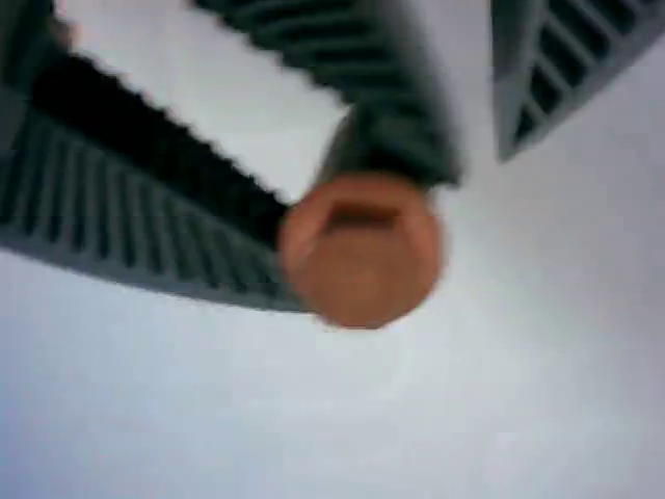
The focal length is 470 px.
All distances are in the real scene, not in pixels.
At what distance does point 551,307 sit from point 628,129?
134 mm

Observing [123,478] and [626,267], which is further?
[626,267]

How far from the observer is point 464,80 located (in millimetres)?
281

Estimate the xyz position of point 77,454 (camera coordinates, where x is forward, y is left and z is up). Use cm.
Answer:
(20.1, 10.9, -8.8)

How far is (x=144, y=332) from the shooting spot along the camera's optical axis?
215mm

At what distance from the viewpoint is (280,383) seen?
0.225 meters

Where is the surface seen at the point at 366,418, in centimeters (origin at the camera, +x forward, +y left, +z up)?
(23.1, -1.7, -8.3)

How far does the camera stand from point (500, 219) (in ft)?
0.884

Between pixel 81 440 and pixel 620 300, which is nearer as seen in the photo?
pixel 81 440

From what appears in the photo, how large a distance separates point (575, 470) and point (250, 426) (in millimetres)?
175

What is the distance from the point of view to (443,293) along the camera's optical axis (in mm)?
253

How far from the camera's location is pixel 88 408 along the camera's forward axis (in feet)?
0.673

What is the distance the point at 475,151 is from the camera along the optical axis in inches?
10.80

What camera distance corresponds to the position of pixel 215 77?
245 mm

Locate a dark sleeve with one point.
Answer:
(390, 146)

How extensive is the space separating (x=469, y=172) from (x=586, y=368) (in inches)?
5.06

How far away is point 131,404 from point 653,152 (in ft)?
1.114
